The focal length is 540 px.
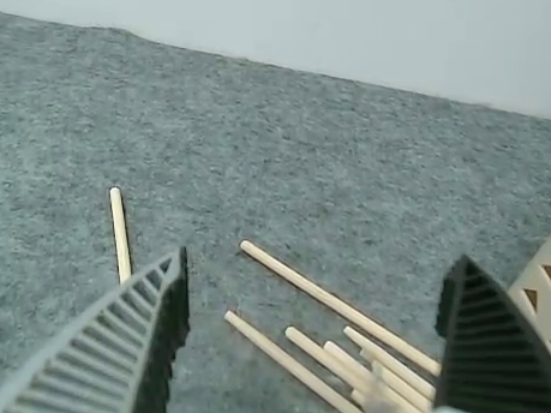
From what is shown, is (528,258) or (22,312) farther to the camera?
(528,258)

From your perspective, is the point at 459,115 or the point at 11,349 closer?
the point at 11,349

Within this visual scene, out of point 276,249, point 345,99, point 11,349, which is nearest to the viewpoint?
point 11,349

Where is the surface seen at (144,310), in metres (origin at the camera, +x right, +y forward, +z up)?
(-0.025, 0.105, -0.020)

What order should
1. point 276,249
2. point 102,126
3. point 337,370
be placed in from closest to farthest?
point 337,370, point 276,249, point 102,126

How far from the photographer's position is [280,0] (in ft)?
1.393

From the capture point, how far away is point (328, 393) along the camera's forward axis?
23.6 cm

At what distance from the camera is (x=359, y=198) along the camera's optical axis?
34.8cm

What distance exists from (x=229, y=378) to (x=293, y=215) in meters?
0.114

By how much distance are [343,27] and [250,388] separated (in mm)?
311

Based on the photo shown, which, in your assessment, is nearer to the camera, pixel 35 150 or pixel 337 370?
pixel 337 370

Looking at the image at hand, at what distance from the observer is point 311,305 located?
0.900ft

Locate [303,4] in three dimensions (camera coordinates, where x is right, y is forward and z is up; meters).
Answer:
(0.022, 0.427, 0.161)

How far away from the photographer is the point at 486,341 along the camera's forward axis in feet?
0.331

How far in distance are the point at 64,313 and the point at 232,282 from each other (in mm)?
81

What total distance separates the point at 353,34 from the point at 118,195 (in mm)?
253

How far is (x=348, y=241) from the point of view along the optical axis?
315 mm

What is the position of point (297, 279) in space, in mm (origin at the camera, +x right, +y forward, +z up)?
(11, 278, -37)

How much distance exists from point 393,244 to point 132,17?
10.93 inches

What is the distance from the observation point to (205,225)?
0.297 meters

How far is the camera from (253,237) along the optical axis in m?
0.300

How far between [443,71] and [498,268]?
0.669 feet

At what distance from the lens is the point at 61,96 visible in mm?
352
